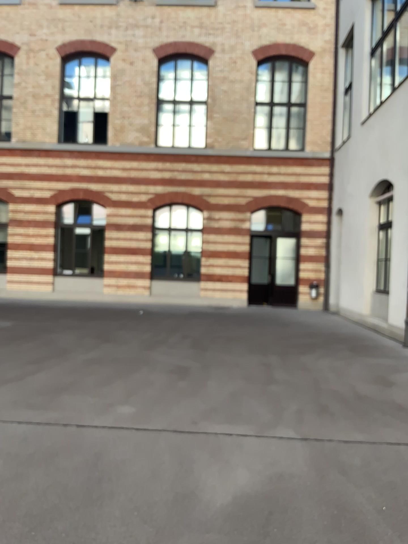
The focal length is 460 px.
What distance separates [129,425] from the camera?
3.69 m

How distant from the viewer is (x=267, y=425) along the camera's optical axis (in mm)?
3855

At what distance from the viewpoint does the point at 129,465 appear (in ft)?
9.82

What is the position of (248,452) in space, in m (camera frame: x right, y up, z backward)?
(0.31, -1.30, -3.29)

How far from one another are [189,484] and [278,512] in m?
0.56

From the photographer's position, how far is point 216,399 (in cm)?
447

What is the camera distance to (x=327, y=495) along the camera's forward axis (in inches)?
107

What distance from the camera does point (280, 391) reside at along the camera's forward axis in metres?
4.81

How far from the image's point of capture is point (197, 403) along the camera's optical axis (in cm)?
433

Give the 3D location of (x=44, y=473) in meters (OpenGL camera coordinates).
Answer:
(-0.99, -1.25, -2.84)

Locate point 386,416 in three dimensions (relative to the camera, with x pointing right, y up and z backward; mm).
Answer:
(1654, -1329, -4188)

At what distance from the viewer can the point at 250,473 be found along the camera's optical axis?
2.96m

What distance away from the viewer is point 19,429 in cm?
350

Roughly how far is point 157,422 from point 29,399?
1231 millimetres
